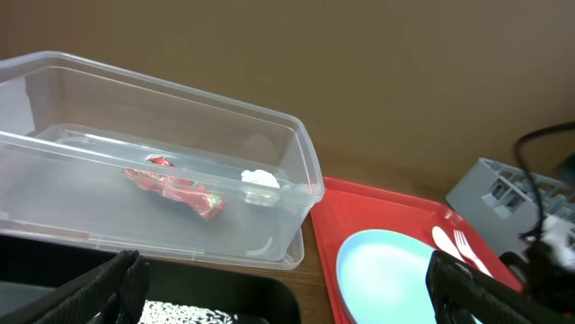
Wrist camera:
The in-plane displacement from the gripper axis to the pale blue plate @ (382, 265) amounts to 116 mm right and 199 mm down.
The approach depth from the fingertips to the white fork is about 258 mm.
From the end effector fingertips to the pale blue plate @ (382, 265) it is 302 mm.
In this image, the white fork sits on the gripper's right.
